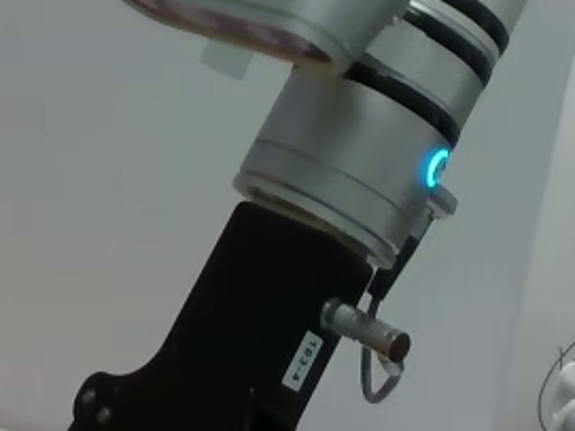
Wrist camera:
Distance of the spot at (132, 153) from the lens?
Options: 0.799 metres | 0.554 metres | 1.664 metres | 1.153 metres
0.799 metres
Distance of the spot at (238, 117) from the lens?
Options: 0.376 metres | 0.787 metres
0.787 metres
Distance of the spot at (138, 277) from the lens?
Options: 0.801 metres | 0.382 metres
0.801 metres
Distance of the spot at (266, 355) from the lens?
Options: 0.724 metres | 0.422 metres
0.422 metres
